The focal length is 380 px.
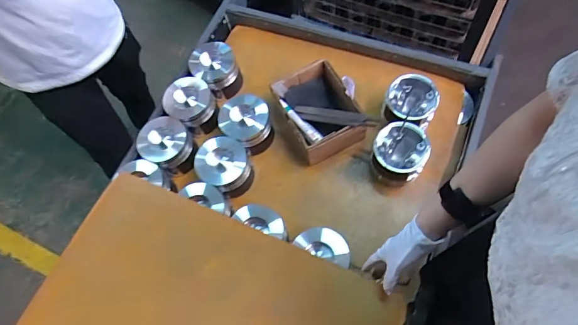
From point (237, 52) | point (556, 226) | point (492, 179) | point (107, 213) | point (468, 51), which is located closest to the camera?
point (556, 226)

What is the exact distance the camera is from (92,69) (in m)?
1.007

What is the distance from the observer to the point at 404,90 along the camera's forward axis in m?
0.866

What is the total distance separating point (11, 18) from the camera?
819 mm

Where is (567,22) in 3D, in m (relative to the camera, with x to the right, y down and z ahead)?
(1.069, -0.539, 1.469)

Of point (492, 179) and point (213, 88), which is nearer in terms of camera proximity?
point (492, 179)

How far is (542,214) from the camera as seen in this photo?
0.307 metres

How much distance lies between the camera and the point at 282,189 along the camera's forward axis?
892 millimetres

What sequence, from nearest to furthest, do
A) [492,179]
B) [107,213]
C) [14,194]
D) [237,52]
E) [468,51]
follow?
[492,179] → [107,213] → [237,52] → [468,51] → [14,194]

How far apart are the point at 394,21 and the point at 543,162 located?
118.7cm

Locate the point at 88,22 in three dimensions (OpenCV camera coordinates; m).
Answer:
(-0.478, -0.333, 0.912)

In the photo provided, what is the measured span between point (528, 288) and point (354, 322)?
398 millimetres

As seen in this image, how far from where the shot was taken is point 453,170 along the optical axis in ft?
2.829

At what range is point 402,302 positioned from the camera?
65.4cm

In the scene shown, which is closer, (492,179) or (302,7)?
(492,179)

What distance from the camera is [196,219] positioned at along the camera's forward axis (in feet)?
2.522

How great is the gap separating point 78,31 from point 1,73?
23.3 centimetres

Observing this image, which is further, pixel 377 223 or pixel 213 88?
pixel 213 88

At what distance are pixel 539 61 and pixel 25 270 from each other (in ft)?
7.216

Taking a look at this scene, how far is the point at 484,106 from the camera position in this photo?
33.96 inches

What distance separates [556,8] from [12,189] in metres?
2.405

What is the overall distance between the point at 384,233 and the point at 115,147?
0.875m

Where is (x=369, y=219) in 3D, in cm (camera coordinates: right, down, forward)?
(17.9, 12.8, 85.3)
